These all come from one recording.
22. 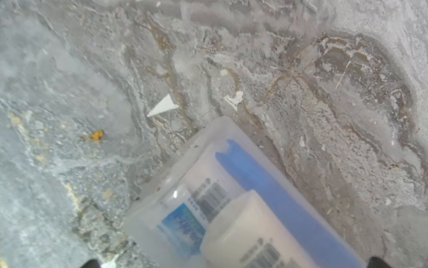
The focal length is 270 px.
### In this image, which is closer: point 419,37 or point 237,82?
point 237,82

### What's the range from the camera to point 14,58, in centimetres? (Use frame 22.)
about 16.0 centimetres

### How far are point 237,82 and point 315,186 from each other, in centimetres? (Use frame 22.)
about 9.6 centimetres

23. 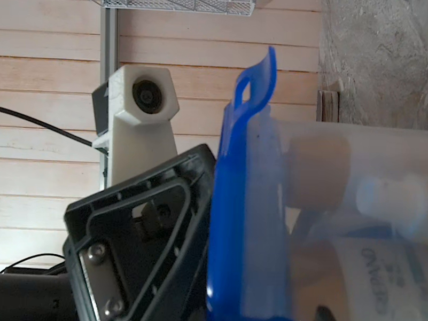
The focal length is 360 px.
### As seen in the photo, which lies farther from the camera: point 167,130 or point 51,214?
point 51,214

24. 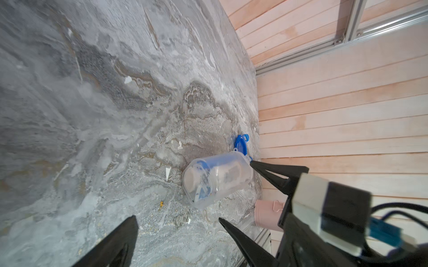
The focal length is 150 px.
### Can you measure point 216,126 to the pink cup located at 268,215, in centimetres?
about 35.8 centimetres

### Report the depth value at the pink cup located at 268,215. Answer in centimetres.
about 50.9 centimetres

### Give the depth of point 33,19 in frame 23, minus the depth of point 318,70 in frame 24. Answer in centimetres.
10.2 centimetres

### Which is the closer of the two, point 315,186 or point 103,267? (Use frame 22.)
point 103,267

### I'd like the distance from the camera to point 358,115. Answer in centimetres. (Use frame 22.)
about 21.6 centimetres

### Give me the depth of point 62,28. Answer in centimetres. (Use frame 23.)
about 77.1 centimetres

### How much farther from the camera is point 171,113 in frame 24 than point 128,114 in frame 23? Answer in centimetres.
4.8 centimetres

